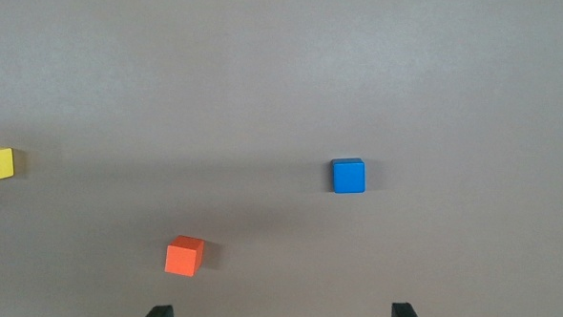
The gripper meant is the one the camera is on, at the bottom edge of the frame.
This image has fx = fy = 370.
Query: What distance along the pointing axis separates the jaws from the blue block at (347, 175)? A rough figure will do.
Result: 17 inches
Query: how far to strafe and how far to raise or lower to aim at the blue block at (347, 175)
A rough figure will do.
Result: Right by 3 inches; up by 0 inches
